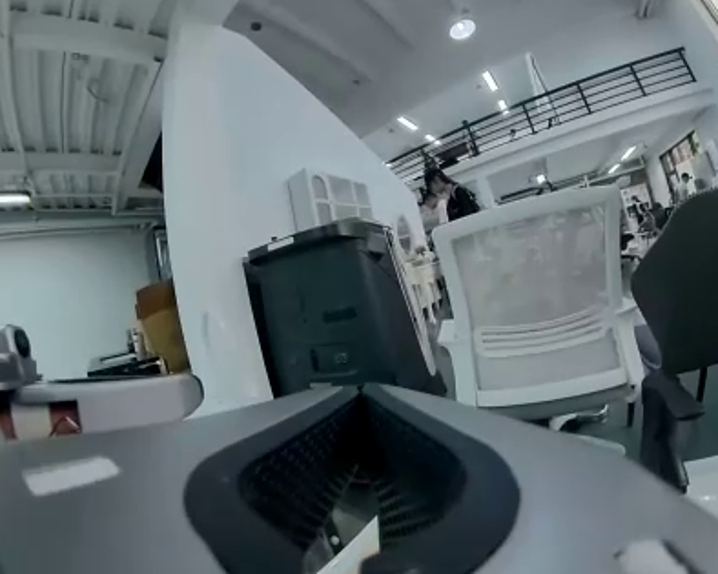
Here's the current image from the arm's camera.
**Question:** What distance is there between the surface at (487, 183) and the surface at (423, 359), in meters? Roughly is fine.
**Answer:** 5.0

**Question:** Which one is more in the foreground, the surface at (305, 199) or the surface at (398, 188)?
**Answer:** surface at (305, 199)

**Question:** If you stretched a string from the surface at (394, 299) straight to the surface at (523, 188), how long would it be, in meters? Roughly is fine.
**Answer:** 5.7

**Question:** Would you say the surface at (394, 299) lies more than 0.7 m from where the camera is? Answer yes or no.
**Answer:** yes

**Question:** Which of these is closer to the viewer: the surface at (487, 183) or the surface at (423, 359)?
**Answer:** surface at (423, 359)

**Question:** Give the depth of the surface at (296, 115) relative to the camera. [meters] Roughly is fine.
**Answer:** 2.6

